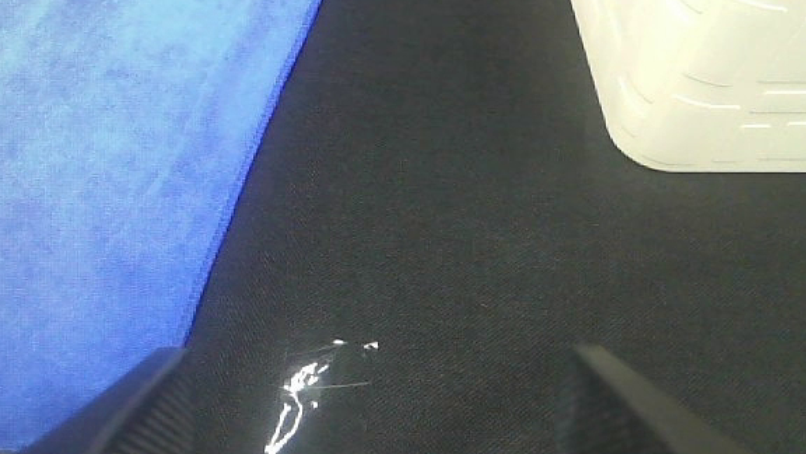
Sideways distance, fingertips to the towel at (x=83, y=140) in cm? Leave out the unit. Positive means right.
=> -16.5
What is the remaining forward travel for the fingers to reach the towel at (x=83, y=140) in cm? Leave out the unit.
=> 30.3
